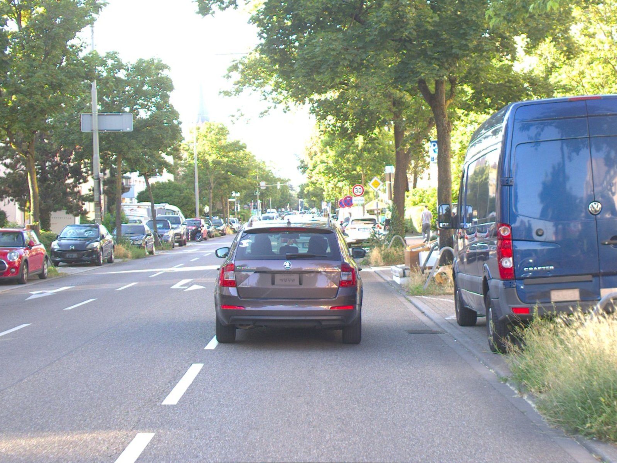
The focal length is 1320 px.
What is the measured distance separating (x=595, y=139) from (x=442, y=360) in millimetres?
2885

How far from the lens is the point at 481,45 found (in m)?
24.0

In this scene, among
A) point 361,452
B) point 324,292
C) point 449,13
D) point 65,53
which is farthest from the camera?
point 65,53

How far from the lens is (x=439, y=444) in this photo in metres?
9.11

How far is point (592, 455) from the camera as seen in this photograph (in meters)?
8.66

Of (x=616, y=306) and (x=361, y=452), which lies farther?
(x=616, y=306)

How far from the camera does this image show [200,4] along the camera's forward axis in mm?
27148

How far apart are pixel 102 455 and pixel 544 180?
632cm

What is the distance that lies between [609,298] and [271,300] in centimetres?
366

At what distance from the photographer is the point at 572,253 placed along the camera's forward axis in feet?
43.1

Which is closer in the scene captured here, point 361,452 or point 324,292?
point 361,452

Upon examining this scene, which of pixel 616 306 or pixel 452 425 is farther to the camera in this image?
pixel 616 306

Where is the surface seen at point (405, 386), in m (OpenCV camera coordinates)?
(0.88, 1.39, 11.95)

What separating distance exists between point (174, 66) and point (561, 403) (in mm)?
47228

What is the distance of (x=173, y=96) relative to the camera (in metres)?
54.4

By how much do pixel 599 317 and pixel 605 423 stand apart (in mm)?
2431

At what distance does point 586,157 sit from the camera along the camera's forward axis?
518 inches

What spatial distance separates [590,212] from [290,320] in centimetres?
345

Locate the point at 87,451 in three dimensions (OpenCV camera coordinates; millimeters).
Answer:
(-1426, 1407, 8518)

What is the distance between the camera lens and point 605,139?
13.1 metres

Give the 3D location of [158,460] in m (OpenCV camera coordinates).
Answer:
(-0.94, 1.42, 8.27)

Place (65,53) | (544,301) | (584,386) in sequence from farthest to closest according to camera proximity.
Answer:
1. (65,53)
2. (544,301)
3. (584,386)

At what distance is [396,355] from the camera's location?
14.7 meters
